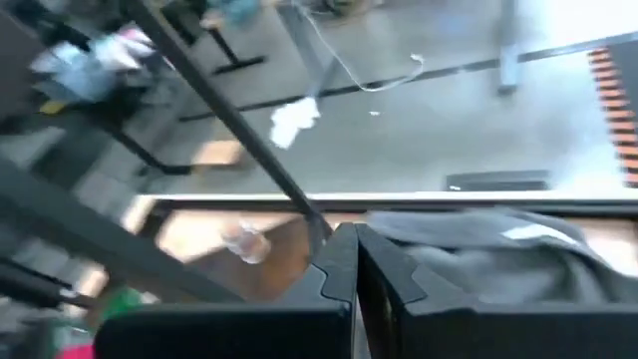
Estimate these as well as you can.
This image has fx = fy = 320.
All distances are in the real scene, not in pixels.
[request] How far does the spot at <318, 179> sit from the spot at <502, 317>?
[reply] Just about 1.79m.
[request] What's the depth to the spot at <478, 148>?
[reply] Close to 1.50m.
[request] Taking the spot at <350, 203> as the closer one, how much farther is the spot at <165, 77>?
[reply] 2.86m more distance.
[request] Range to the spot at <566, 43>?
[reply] The depth is 1.66m.
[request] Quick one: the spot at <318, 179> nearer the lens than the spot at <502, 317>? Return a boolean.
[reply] False
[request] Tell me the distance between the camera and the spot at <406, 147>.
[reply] The camera is 1.70m from the spot at <406, 147>.
